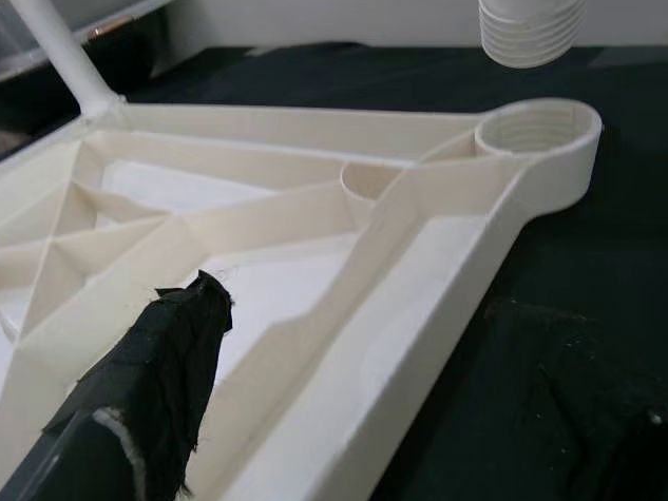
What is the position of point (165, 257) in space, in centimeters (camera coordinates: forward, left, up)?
(25.6, 10.0, -0.4)

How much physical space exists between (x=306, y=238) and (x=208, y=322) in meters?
0.150

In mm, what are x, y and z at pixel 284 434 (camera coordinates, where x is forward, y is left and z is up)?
(152, 17, -64)

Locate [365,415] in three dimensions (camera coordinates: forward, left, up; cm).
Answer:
(13.2, -1.0, -5.0)

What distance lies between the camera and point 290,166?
0.278 m

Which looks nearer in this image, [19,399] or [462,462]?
[462,462]

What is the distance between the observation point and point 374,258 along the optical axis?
196 mm

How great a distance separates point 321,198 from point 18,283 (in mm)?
221

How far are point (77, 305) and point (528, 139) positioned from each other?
0.255 m

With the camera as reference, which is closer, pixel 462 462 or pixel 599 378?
pixel 599 378

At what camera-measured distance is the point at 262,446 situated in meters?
0.151

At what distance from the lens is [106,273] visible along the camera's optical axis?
0.243 metres

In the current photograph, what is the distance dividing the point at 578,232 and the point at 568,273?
0.086 ft

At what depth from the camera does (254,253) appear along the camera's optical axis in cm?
24.7

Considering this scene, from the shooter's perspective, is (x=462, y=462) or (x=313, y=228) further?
(x=313, y=228)

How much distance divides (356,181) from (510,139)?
84 mm

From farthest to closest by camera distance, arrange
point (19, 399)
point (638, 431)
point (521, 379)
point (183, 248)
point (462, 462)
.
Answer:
point (183, 248) > point (19, 399) > point (462, 462) > point (521, 379) > point (638, 431)

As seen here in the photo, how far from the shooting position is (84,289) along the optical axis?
23.9 cm

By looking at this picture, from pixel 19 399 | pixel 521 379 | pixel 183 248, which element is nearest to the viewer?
pixel 521 379

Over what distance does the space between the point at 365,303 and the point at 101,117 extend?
0.409 m

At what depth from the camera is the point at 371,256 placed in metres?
0.195

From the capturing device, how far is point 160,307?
8.1cm

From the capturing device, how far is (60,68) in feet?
1.518
